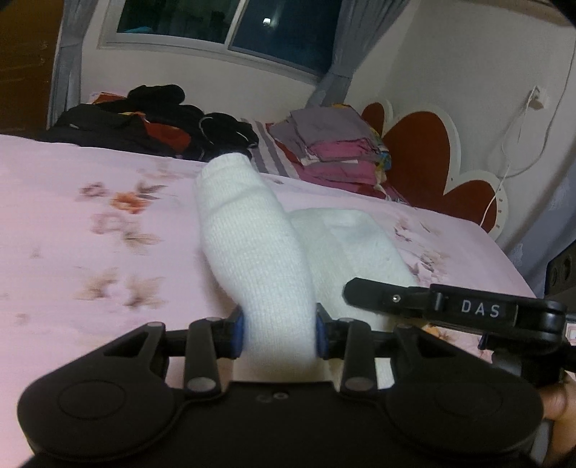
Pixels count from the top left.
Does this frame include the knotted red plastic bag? No.
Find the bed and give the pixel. x=72, y=216
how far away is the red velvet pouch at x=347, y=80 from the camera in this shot No red velvet pouch in view, so I can't say.
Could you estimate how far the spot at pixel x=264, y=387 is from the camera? 0.061 m from the camera.
